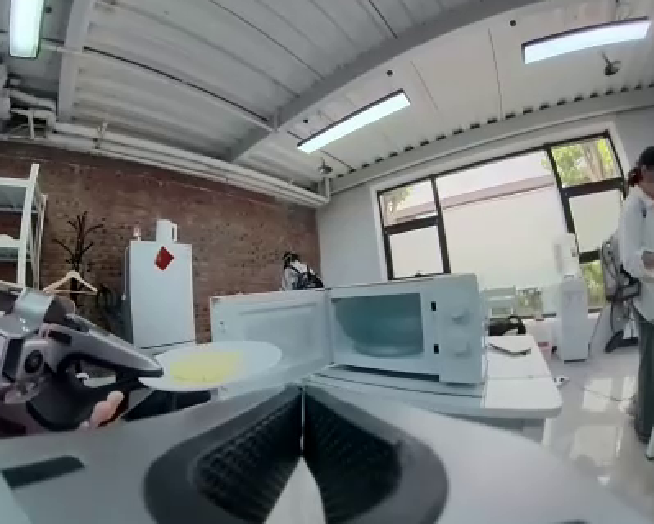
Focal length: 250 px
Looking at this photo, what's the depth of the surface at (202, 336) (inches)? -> Somewhere near 92 inches.
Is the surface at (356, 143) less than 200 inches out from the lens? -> yep
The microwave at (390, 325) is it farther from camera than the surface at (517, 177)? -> nope
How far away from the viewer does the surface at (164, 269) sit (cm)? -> I'd estimate 166 centimeters.
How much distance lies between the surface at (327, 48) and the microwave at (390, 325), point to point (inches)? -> 79 inches
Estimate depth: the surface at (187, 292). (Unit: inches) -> I'd estimate 70 inches.
